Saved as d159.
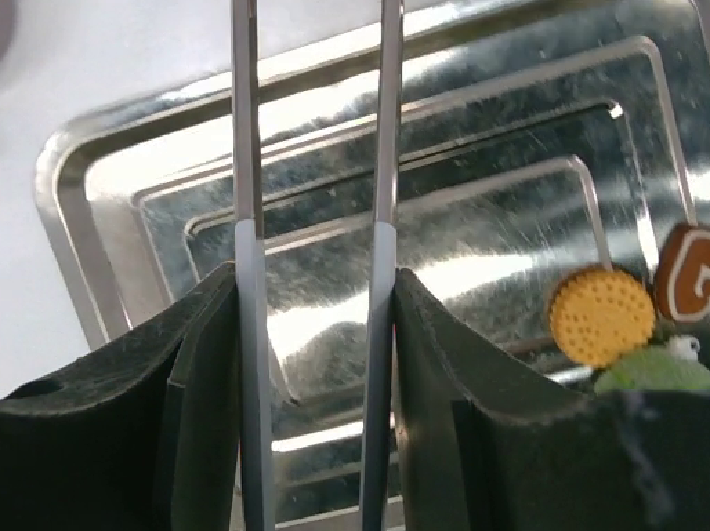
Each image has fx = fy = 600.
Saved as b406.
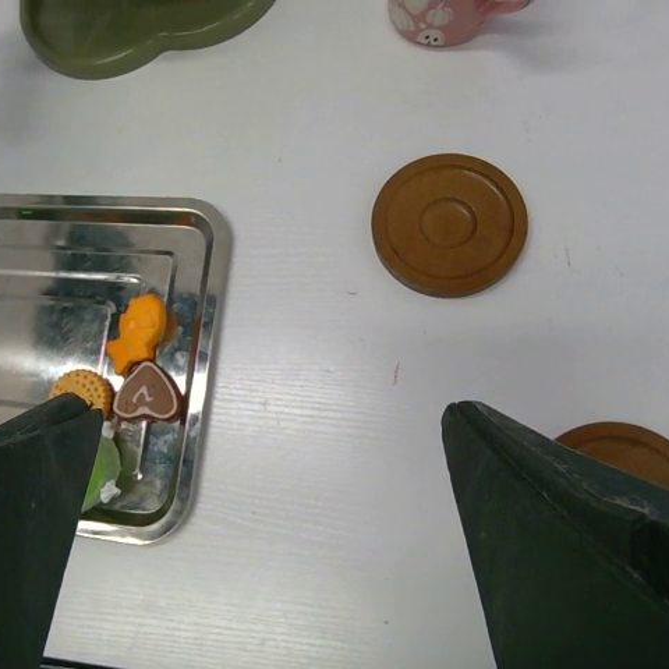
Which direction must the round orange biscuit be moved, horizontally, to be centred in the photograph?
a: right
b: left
a
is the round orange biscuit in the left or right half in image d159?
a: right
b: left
a
